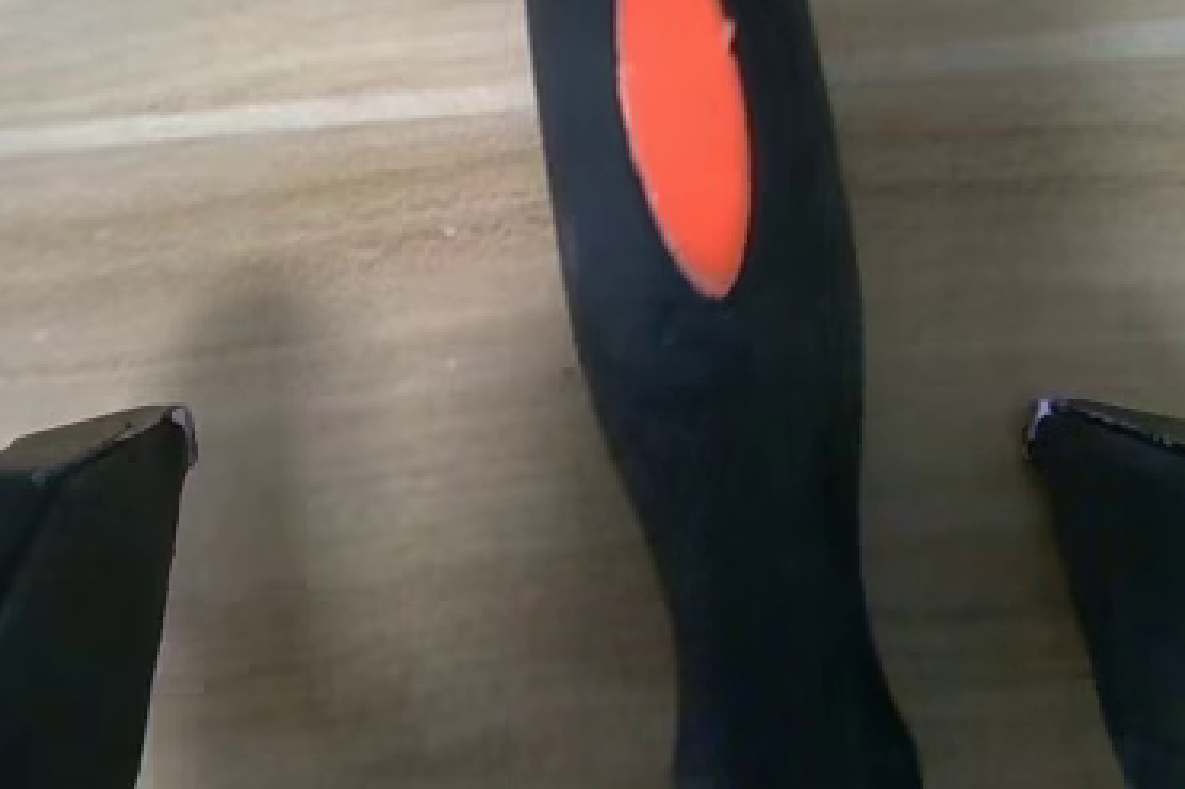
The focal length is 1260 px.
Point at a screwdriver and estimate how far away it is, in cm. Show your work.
Pixel: (678, 71)
Edge pixels: (613, 464), (859, 423)
Apparent size = √((859 - 613)² + (464 - 423)²) = 249 px
Actual size ≈ 2.0 cm
Depth = focal length · actual size / apparent size = 1260 · 2.0 / 249 = 10.1 cm
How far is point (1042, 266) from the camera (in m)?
0.115
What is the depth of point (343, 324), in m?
0.124
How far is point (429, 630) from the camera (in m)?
0.112
